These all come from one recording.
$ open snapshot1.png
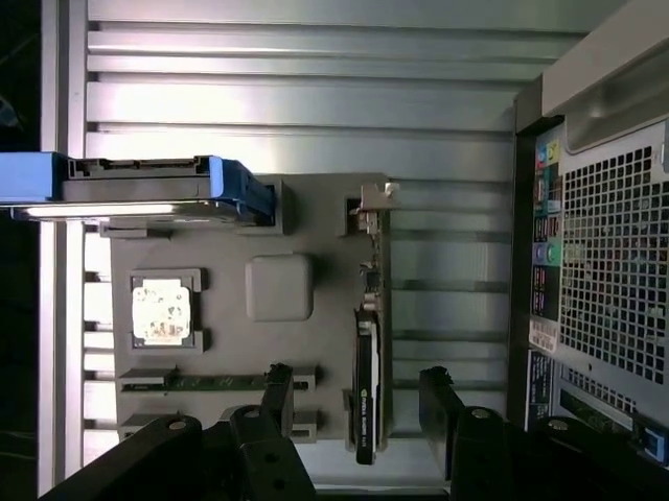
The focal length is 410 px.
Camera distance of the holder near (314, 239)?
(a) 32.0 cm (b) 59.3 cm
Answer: (a) 32.0 cm
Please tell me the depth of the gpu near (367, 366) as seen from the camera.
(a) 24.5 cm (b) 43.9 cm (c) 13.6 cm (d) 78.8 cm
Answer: (a) 24.5 cm
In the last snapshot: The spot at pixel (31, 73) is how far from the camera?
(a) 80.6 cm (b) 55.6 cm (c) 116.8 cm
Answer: (c) 116.8 cm
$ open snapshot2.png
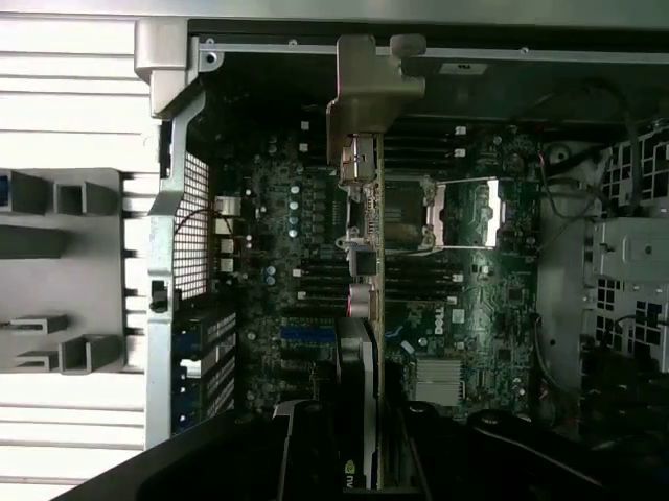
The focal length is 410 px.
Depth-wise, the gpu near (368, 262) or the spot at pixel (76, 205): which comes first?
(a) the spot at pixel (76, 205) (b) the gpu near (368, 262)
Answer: (b) the gpu near (368, 262)
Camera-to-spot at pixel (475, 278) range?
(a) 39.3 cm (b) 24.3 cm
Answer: (a) 39.3 cm
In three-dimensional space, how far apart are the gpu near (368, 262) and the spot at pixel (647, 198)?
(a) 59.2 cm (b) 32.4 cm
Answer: (b) 32.4 cm
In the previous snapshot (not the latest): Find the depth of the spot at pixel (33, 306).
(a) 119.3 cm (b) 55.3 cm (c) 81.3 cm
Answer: (a) 119.3 cm
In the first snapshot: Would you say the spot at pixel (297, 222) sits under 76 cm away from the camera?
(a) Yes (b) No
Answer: (a) Yes
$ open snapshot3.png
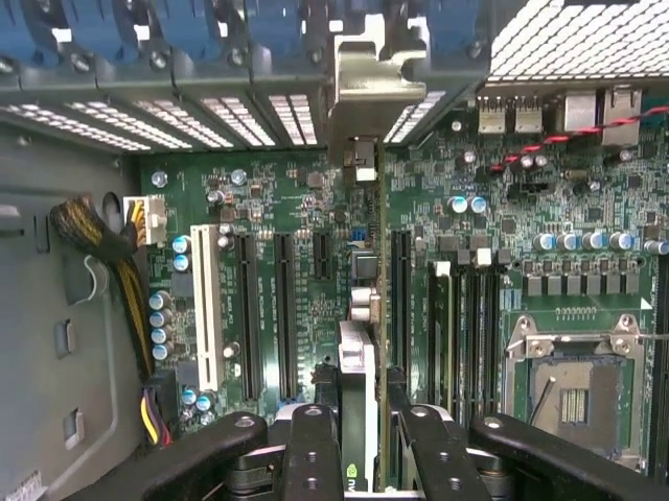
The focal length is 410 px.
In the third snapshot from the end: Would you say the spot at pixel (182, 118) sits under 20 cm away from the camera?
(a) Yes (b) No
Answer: (b) No
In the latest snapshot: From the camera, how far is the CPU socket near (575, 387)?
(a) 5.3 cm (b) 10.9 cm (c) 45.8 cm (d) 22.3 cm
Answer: (d) 22.3 cm
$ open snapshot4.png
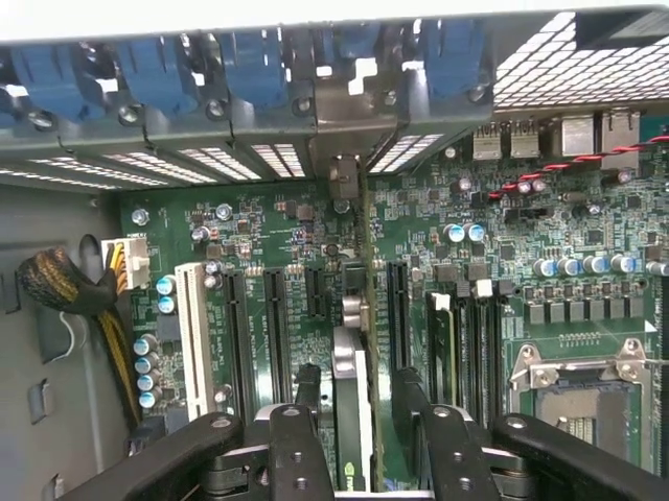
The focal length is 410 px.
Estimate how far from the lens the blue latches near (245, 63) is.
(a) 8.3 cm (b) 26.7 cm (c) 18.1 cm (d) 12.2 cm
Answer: (a) 8.3 cm
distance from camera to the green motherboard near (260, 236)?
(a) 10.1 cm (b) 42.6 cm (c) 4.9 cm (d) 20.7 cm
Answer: (d) 20.7 cm
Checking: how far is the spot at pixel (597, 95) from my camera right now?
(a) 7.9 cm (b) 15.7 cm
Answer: (b) 15.7 cm
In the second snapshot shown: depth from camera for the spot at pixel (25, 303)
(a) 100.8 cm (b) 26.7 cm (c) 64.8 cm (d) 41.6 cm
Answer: (d) 41.6 cm
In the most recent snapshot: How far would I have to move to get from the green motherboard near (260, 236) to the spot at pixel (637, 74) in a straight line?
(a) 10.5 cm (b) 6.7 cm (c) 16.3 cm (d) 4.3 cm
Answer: (c) 16.3 cm
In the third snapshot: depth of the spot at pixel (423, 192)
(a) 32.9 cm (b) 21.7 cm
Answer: (b) 21.7 cm
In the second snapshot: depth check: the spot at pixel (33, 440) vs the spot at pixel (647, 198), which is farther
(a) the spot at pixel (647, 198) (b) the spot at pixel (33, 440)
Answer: (b) the spot at pixel (33, 440)
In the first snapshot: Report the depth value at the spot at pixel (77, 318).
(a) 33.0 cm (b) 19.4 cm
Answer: (a) 33.0 cm
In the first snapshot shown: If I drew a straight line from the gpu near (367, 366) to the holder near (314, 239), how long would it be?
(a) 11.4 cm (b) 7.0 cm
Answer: (a) 11.4 cm
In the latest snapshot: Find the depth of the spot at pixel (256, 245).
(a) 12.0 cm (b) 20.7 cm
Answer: (b) 20.7 cm
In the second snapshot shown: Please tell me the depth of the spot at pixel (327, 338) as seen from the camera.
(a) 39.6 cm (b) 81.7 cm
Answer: (a) 39.6 cm
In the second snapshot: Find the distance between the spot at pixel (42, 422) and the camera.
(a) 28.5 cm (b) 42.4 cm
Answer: (b) 42.4 cm
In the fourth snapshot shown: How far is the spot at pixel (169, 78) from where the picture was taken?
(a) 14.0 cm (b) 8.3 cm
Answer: (b) 8.3 cm
